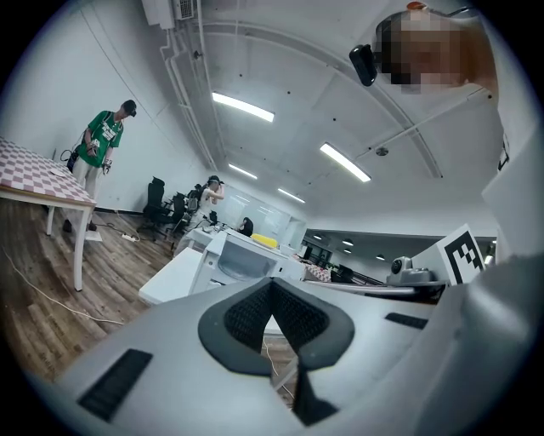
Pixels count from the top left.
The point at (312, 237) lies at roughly 244.9 inches from the camera.
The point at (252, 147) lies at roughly 177.2 inches from the camera.
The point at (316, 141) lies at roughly 118.8 inches from the camera.
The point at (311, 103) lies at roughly 80.6 inches from the camera.
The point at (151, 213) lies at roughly 81.8 inches from the camera.
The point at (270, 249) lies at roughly 27.1 inches from the camera.
